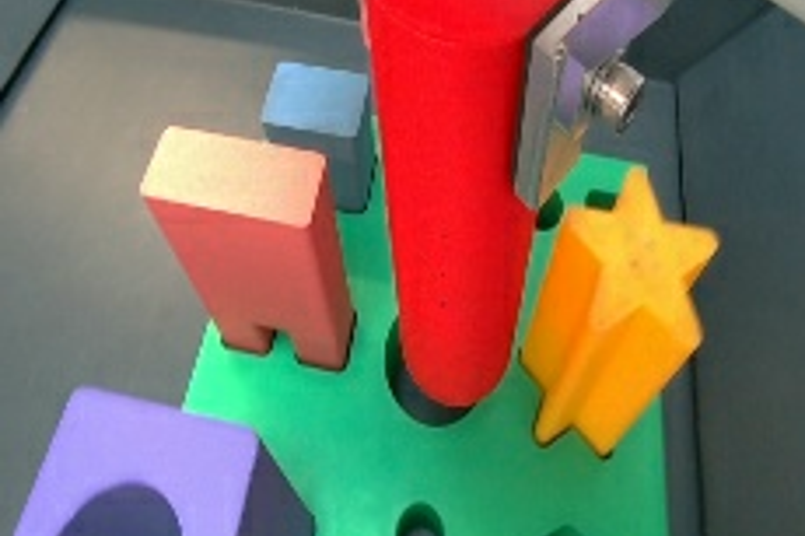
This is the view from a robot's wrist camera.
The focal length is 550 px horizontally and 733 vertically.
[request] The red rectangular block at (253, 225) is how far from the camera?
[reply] 0.194 m
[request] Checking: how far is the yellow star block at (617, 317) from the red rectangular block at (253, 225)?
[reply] 0.127 m
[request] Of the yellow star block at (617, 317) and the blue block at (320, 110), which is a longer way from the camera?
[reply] the blue block
